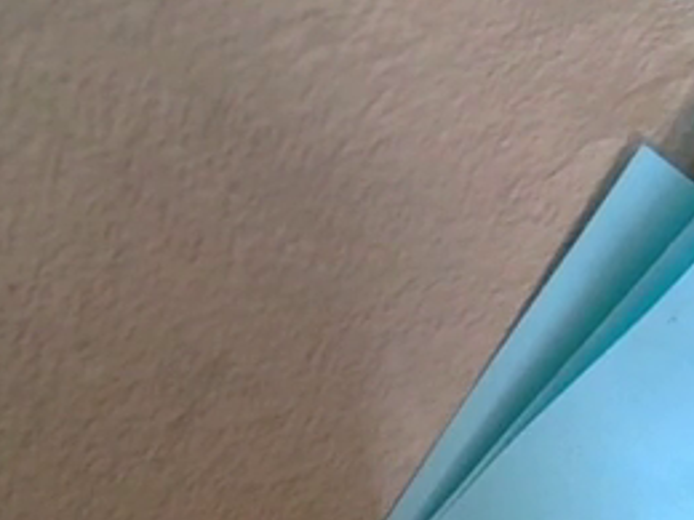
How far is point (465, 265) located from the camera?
8.1 cm

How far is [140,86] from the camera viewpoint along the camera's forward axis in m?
0.063

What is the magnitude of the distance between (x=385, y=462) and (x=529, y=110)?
1.20 inches

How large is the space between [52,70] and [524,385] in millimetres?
48

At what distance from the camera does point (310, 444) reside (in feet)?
0.264

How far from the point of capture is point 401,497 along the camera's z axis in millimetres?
87

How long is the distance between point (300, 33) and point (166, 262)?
1.7 cm

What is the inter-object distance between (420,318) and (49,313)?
29 mm

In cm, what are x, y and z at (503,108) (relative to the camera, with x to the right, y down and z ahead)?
(1.1, -1.1, 7.6)

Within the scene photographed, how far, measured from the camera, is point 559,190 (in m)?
0.082

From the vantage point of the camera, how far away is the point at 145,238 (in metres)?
0.067

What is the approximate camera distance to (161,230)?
67 millimetres

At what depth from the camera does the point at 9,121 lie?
60mm

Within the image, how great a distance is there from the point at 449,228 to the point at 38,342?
31mm

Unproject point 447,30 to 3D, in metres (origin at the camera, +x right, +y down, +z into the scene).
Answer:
(0.007, -0.016, 0.071)

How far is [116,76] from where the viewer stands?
0.062 meters

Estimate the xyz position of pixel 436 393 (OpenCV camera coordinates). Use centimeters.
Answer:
(0.7, 1.1, 8.5)

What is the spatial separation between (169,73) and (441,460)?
4.2 centimetres
